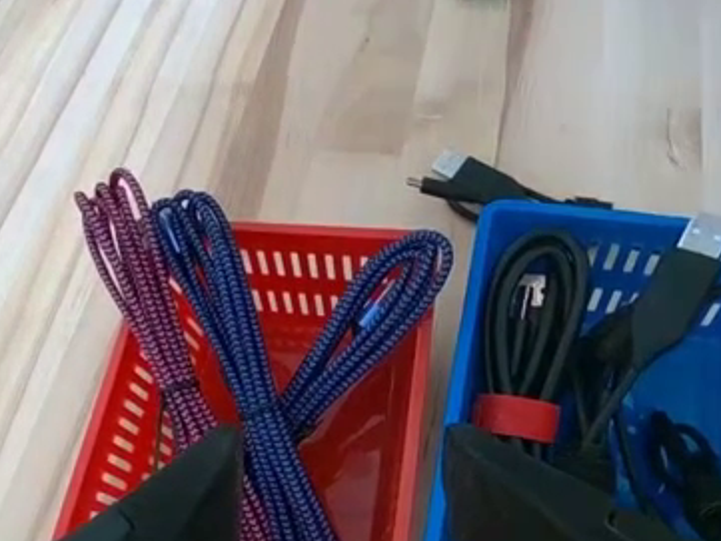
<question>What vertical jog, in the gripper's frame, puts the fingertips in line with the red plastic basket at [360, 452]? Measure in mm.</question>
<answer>The gripper should go 75 millimetres down.</answer>
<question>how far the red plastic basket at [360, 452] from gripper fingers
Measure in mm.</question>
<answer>It measures 155 millimetres.</answer>
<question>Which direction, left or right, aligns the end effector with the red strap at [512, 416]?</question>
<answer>Going by the photo, right.</answer>
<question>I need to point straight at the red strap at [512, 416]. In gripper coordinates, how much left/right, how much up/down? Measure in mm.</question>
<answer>It's 63 millimetres right and 39 millimetres down in the gripper's frame.</answer>
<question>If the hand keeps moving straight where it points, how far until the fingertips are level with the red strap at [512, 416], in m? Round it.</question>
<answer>Still 0.09 metres.</answer>
